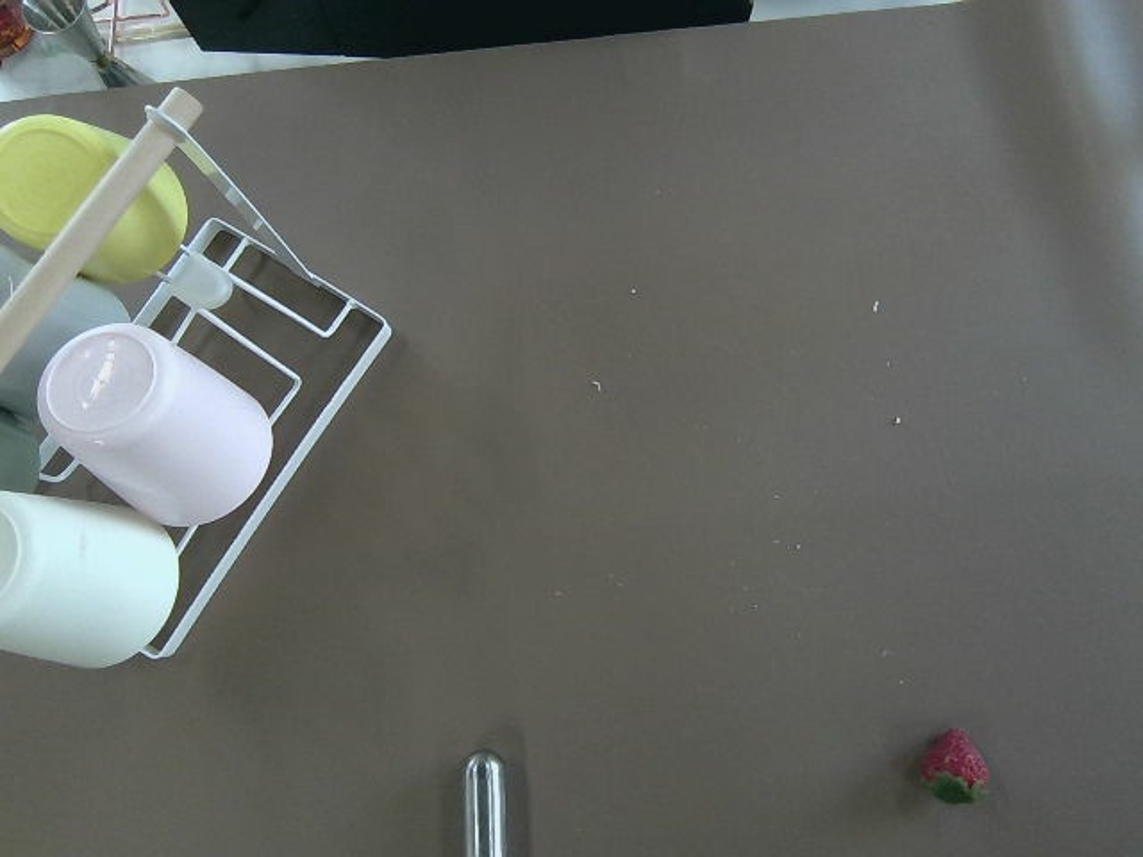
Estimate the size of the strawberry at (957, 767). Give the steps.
Physical span ≈ 3.2 cm
Edges: (929, 788), (979, 753)
Span in pixels = √((979 - 929)² + (788 - 753)²) = 61 px
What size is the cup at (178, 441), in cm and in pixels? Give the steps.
Physical span ≈ 9.9 cm
Edges: (56, 356), (251, 492)
Span in pixels = √((251 - 56)² + (492 - 356)²) = 238 px
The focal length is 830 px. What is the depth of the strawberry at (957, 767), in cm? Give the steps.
Distance = focal length × physical span / span in pixels = 830 × 3.2 / 61 = 43.5 cm
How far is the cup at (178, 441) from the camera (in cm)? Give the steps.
Distance = focal length × physical span / span in pixels = 830 × 9.9 / 238 = 34.5 cm
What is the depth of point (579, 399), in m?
0.491
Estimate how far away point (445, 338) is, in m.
0.499
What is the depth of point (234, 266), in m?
0.504
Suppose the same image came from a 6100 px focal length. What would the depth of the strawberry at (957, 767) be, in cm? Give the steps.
Distance = focal length × physical span / span in pixels = 6100 × 3.2 / 61 = 320.0 cm
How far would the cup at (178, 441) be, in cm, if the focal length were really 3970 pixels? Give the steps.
Distance = focal length × physical span / span in pixels = 3970 × 9.9 / 238 = 165.1 cm
